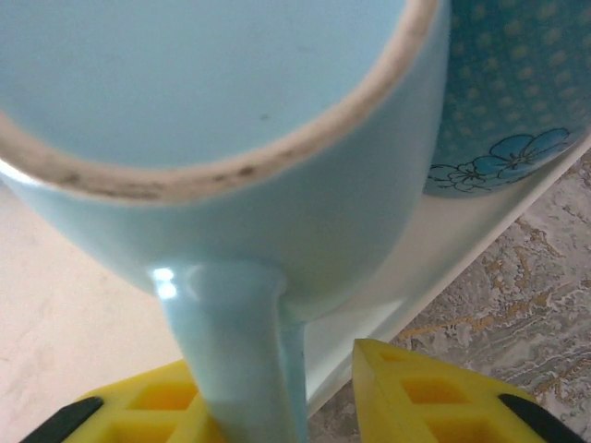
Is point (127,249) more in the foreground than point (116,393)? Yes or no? yes
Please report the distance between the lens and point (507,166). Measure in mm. Its depth is about 107 millimeters.
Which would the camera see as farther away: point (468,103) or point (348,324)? Point (348,324), it's more distant.
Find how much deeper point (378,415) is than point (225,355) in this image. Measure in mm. Estimated 20 millimeters.
